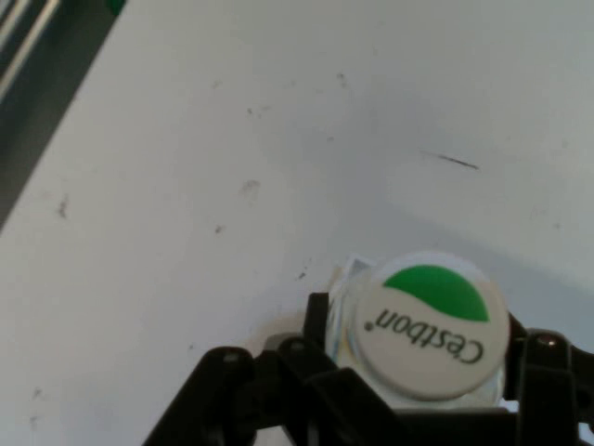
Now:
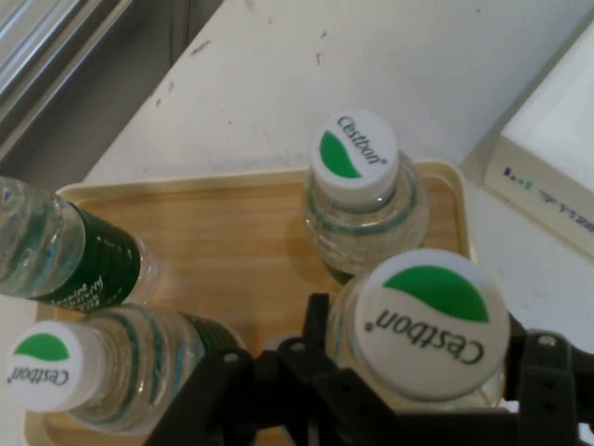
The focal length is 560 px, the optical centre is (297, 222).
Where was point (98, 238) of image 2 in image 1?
out of view
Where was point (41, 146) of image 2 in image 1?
out of view
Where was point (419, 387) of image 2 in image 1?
moved
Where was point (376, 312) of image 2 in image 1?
moved
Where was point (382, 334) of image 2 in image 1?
moved
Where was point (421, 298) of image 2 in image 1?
moved
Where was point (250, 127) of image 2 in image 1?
out of view
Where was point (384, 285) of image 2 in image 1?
moved
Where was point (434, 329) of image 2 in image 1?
moved
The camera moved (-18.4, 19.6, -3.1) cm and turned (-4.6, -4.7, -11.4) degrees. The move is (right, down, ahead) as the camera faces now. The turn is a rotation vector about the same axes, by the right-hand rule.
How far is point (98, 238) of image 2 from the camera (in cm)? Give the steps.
Same point in image 1: out of view, so can't triangulate
Depth by eye ≈ 32.6 cm
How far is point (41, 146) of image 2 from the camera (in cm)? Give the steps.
Same point in image 1: out of view, so can't triangulate
Depth by eye ≈ 56.5 cm
